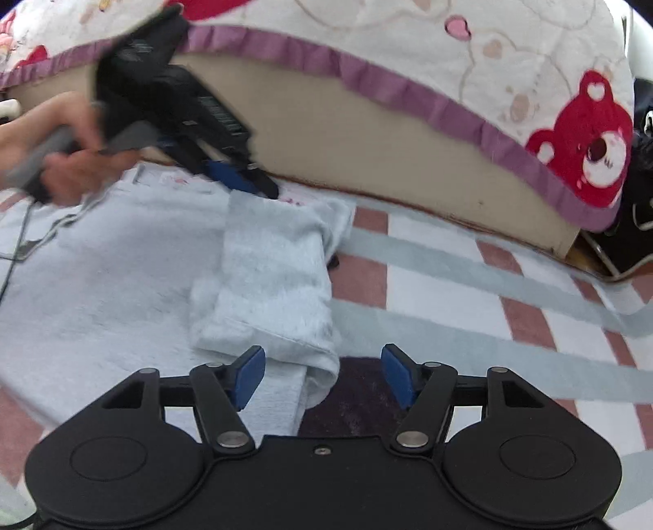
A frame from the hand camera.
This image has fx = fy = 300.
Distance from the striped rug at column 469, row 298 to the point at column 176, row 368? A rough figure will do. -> 27 cm
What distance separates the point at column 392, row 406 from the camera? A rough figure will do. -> 18 cm
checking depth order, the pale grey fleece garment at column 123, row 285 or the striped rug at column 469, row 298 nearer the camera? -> the pale grey fleece garment
